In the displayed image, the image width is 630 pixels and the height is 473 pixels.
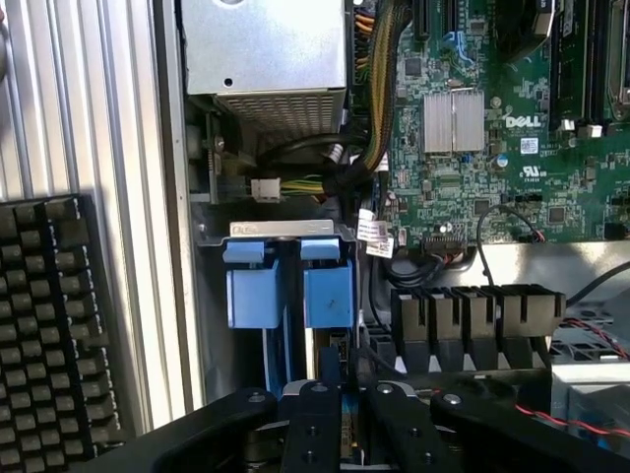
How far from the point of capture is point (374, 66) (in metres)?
0.213

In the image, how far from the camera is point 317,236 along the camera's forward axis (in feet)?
0.552

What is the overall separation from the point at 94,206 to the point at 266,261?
0.231 metres

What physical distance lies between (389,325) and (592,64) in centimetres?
23.8

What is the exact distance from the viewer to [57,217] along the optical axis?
30.1cm

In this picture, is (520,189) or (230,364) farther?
(520,189)

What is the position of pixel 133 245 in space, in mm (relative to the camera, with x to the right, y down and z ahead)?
(-158, 4, 336)

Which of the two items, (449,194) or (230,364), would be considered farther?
(449,194)

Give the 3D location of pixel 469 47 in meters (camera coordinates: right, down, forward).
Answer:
(0.116, -0.145, 0.287)

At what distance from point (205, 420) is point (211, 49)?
0.432 feet

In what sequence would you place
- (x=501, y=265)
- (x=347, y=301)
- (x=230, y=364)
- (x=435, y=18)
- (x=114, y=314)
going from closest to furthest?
(x=347, y=301) → (x=230, y=364) → (x=435, y=18) → (x=501, y=265) → (x=114, y=314)

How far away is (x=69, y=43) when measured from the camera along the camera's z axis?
31.7cm

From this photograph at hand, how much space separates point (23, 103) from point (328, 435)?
38.0 cm

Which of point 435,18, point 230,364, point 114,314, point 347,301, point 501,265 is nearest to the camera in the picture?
point 347,301

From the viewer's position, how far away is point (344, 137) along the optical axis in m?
0.221

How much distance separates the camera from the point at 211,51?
0.492 feet

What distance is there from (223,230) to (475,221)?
8.12 inches

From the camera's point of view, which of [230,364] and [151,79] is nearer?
[230,364]

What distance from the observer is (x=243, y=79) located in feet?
0.495

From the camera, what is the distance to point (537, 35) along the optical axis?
0.735 ft

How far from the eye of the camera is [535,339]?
235 millimetres

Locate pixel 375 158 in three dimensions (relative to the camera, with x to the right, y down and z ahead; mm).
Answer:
(36, -48, 226)

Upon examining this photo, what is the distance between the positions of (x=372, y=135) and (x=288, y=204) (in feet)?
0.210
